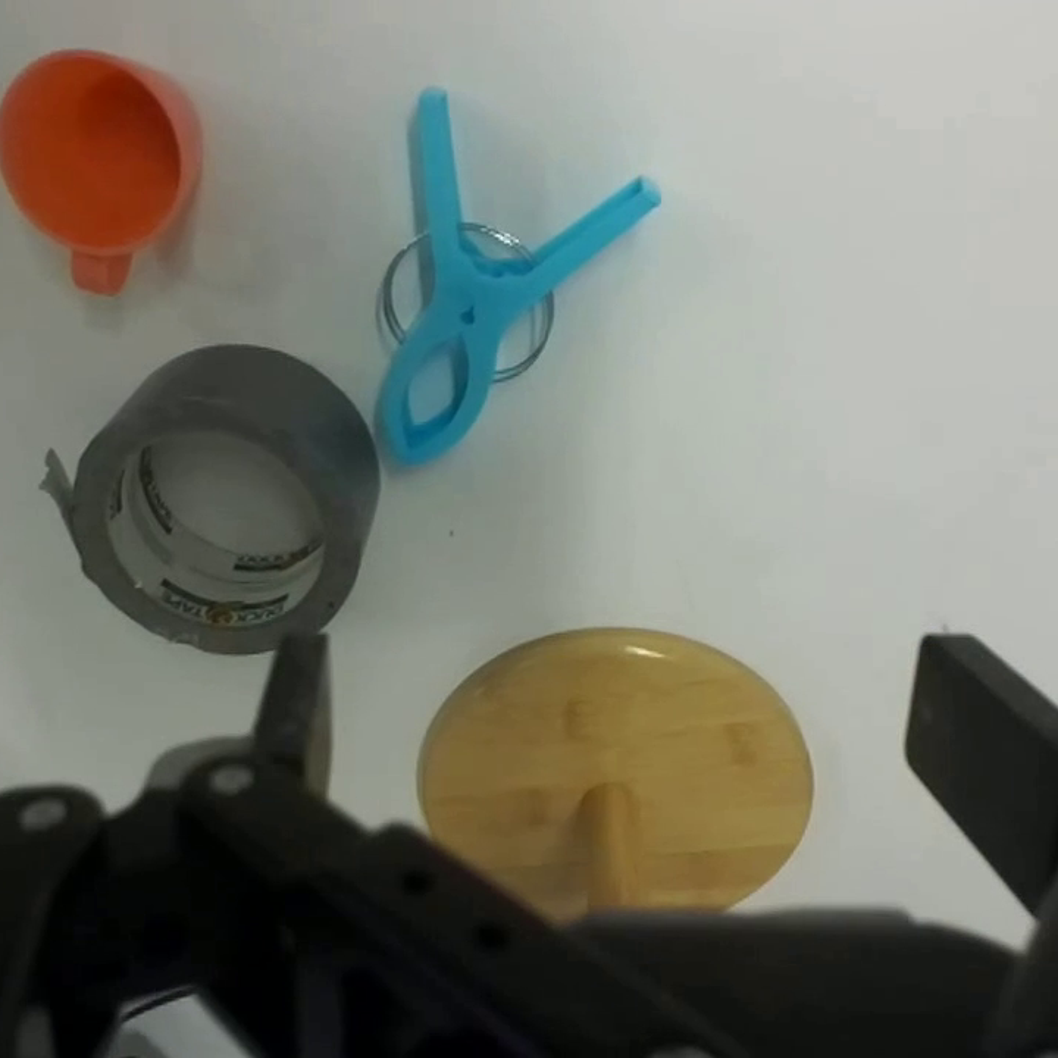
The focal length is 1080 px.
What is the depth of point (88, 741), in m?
0.48
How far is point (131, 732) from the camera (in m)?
0.48
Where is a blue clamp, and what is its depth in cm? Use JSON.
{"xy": [491, 288], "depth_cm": 34.4}
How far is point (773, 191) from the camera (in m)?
0.34
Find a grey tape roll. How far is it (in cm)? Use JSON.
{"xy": [209, 597], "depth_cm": 39.6}
